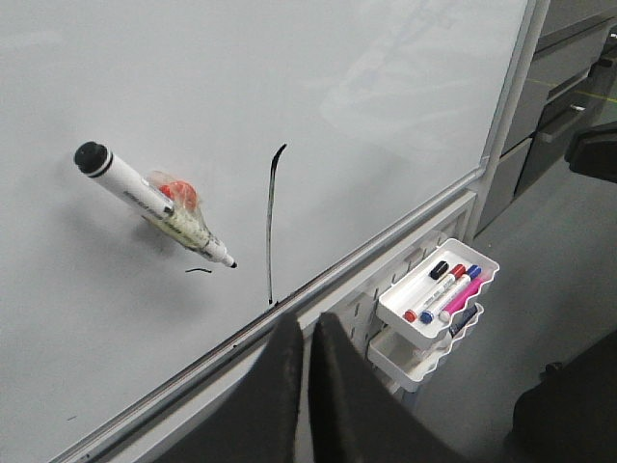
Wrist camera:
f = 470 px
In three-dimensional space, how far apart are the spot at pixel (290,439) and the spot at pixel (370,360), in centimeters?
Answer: 63.9
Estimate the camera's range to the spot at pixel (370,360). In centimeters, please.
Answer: 67.2
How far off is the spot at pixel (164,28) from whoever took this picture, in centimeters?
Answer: 23.0
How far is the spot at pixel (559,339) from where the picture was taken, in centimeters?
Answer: 149.8
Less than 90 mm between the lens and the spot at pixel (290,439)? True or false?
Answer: true
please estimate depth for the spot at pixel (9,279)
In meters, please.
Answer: 0.224
